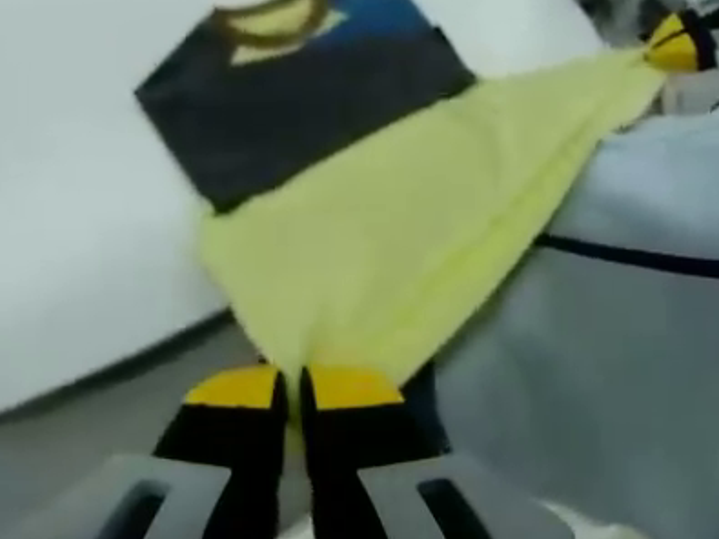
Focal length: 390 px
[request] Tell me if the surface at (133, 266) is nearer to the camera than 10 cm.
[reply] No.
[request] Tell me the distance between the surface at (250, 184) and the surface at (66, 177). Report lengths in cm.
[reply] About 17.4 cm.
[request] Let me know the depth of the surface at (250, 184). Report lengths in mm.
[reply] Around 310 mm.
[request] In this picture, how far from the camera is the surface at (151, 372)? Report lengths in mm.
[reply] It's about 276 mm away.
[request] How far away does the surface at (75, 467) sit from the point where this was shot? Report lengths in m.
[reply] Its depth is about 0.245 m.
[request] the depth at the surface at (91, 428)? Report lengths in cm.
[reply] It's roughly 25.4 cm from the lens.
